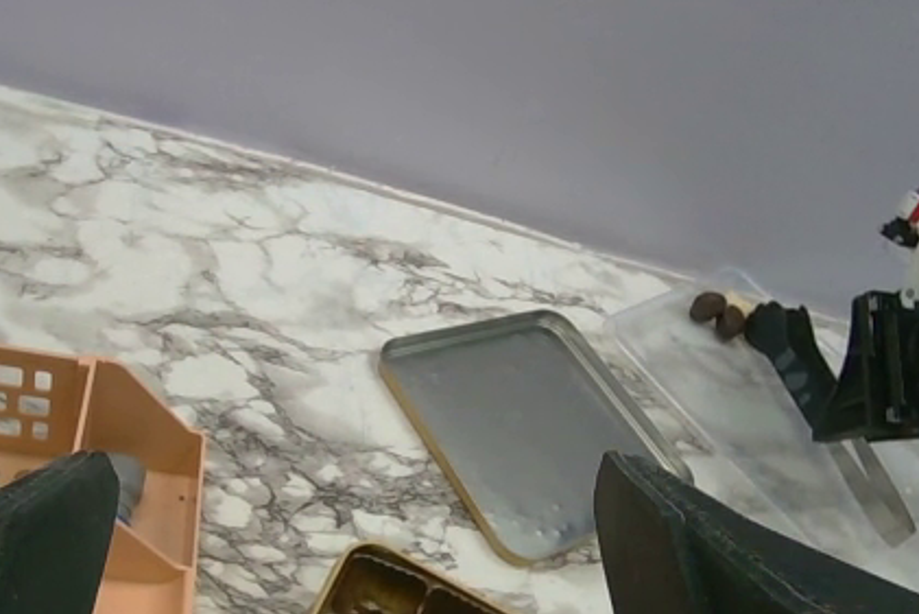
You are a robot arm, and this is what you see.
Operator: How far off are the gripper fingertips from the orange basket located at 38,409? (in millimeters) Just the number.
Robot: 333
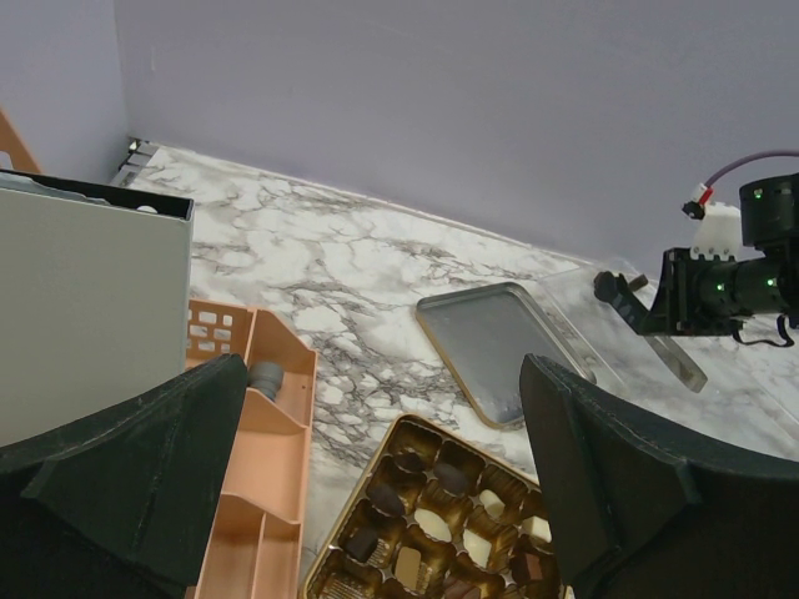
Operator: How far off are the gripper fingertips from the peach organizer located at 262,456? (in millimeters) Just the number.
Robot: 298
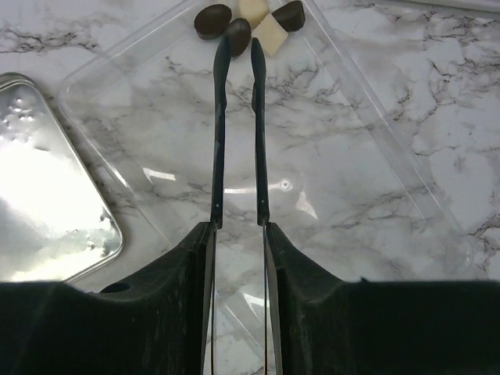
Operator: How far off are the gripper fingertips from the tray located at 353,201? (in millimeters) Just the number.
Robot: 203
